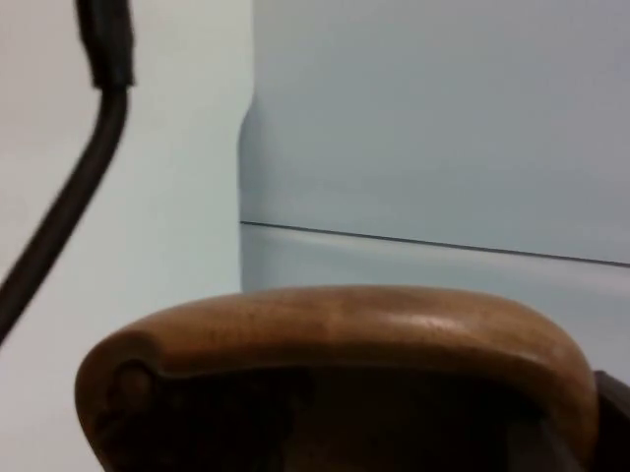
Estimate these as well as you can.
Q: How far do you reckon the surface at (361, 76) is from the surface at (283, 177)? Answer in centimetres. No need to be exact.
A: My estimate is 12 centimetres.
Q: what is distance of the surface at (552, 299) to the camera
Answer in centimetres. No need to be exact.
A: Approximately 49 centimetres.
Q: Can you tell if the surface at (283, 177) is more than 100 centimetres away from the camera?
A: nope
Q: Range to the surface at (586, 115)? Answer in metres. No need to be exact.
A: Depth: 0.45 metres.
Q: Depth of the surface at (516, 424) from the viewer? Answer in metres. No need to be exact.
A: Its depth is about 0.10 metres.
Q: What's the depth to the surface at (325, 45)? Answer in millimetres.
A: 533 millimetres, roughly.
